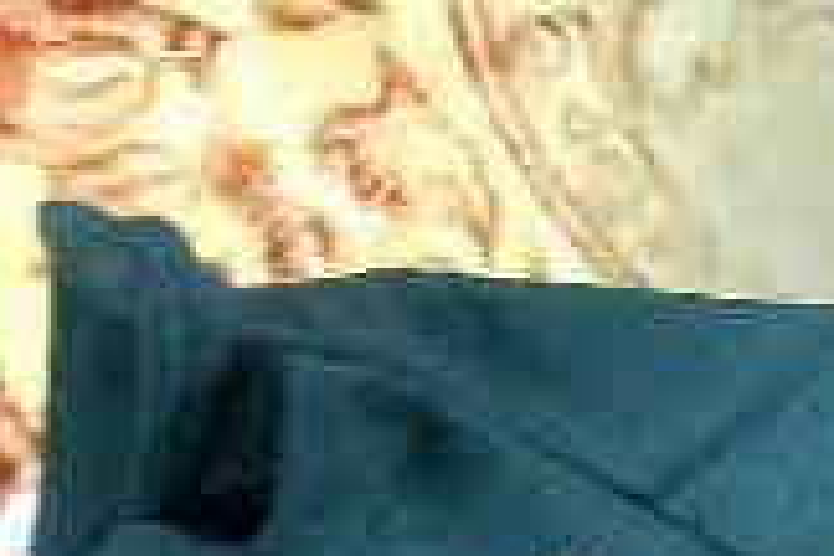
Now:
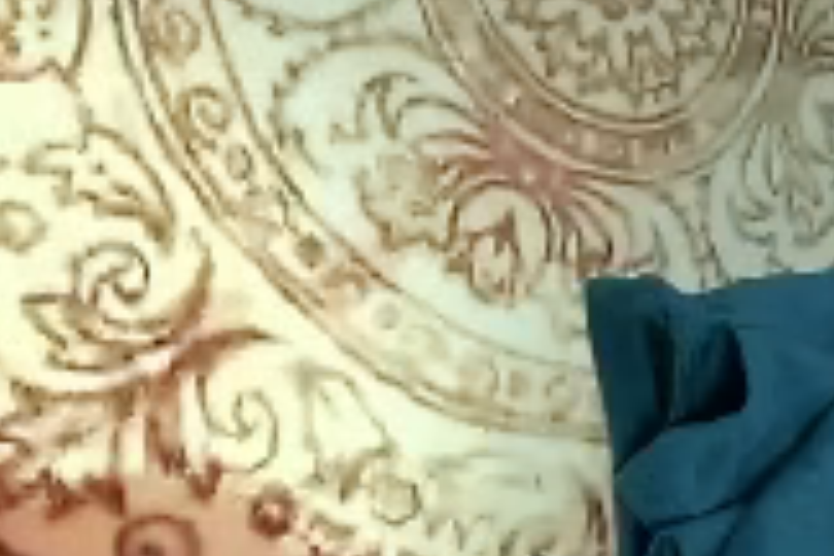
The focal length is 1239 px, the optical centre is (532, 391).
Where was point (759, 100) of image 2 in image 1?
out of view
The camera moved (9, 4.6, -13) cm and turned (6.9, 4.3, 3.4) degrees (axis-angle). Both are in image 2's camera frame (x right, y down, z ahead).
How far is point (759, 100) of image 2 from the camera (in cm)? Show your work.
Same point in image 1: out of view, so can't triangulate
Estimated depth ~ 57.8 cm
